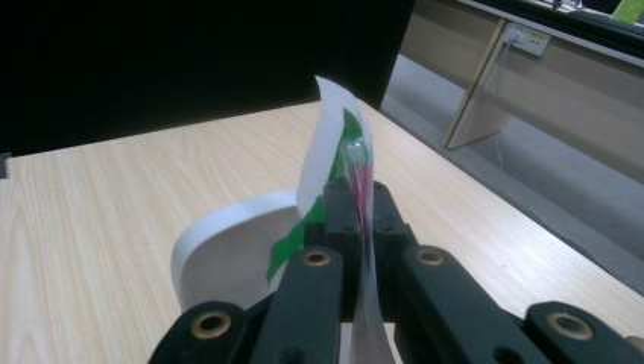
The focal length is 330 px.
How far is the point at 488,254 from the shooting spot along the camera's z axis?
388 millimetres

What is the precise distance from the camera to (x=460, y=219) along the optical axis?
42.8cm

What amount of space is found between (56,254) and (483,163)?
6.465ft

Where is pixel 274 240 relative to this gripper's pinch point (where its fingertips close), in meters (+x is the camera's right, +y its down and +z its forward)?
(-0.030, 0.019, 0.034)

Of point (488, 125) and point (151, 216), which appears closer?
point (151, 216)

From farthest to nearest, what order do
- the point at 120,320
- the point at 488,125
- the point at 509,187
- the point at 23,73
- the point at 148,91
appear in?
the point at 488,125 > the point at 509,187 > the point at 148,91 > the point at 23,73 > the point at 120,320

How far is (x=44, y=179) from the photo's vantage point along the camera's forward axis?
1.191 ft

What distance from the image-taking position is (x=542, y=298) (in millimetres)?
351

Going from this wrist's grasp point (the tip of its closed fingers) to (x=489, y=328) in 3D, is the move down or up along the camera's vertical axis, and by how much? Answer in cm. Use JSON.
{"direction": "down", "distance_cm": 1.6}

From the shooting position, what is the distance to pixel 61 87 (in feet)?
2.012

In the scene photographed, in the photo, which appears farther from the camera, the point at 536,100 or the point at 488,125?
the point at 488,125

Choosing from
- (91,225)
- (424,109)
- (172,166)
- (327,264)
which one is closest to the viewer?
(327,264)

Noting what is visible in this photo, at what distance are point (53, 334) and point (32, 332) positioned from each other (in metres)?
0.015

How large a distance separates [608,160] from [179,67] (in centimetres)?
163.0

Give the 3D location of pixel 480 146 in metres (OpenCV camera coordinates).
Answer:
(0.974, -0.219, 2.017)

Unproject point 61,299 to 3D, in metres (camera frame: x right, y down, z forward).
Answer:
(-0.213, 0.097, 0.269)

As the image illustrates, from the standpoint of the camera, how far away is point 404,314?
0.232 ft

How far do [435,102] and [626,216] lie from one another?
125.2 centimetres

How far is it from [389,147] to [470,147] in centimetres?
165.0

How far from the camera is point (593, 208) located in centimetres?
171.7

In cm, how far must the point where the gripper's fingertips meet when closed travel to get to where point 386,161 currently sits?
39.9

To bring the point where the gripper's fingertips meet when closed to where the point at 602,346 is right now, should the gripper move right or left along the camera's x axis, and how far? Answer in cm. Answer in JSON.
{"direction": "right", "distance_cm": 3.4}

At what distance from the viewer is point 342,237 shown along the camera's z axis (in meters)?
0.080

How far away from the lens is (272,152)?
468 millimetres

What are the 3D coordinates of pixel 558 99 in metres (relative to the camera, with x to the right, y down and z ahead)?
(1.011, -0.355, 1.402)

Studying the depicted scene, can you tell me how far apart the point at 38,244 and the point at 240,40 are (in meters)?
0.629

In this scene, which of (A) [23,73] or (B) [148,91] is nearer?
(A) [23,73]
